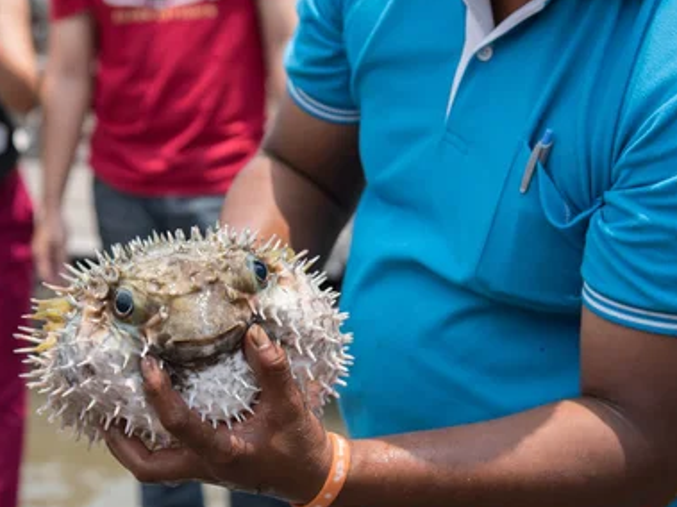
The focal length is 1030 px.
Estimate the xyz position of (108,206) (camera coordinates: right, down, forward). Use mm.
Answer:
(-761, -156, 3391)

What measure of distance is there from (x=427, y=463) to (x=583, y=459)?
0.67ft

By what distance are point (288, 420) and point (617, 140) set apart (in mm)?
553

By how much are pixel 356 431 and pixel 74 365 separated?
2.13 ft

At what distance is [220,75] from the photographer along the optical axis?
10.9 ft

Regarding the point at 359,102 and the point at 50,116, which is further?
the point at 50,116

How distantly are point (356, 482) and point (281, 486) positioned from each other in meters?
0.10

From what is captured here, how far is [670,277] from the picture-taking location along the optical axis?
128cm

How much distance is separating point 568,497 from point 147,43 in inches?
91.4

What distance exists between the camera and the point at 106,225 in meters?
3.42

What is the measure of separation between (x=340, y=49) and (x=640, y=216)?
0.68 meters

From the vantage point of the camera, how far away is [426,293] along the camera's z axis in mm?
1594

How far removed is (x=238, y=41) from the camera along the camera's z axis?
10.9 feet

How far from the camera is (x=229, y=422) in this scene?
1284mm

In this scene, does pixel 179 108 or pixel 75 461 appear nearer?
pixel 179 108

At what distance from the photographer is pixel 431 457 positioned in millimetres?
1376

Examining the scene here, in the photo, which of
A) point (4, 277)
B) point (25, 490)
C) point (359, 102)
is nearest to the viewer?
point (359, 102)

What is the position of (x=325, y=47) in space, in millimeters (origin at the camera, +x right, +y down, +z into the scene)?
(-22, -353, 1781)

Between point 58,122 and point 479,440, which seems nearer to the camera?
point 479,440

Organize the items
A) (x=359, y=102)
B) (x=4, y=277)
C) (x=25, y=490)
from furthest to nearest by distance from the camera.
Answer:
(x=25, y=490)
(x=4, y=277)
(x=359, y=102)

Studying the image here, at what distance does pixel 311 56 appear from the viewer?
1807 millimetres

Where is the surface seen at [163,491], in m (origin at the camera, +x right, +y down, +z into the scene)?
(-0.57, 0.77, 3.29)
